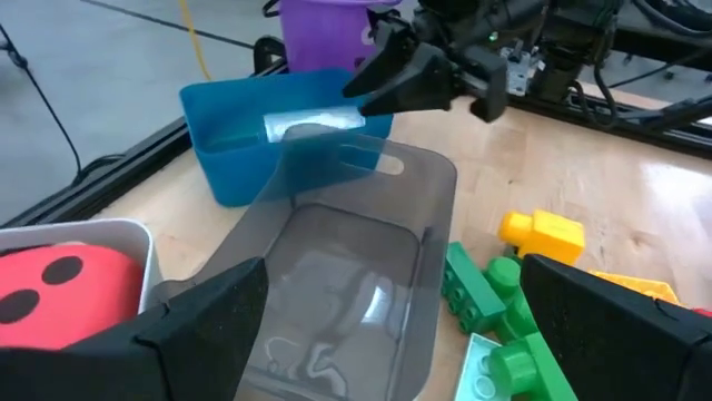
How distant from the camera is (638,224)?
0.365 m

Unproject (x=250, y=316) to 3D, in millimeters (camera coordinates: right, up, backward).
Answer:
(-28, -29, -94)

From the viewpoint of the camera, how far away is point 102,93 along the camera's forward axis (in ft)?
6.830

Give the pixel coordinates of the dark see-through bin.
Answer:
[345, 291]

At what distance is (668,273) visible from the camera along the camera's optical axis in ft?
1.051

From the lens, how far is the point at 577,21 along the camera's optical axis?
17.31 inches

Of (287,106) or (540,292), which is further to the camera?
(287,106)

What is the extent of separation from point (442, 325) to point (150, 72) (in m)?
2.662

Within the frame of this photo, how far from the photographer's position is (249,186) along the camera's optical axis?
31.8 cm

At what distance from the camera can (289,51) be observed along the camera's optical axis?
1.341ft

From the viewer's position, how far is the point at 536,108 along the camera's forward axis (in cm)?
52.1

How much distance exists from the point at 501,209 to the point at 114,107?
226.5cm

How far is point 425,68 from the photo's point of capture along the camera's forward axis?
0.282 m

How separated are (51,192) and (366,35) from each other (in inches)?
64.37

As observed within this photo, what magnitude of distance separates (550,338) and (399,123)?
1.321 ft

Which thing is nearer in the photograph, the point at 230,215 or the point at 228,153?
the point at 228,153

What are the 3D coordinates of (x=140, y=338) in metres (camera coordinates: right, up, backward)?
(-0.037, -0.023, -0.060)
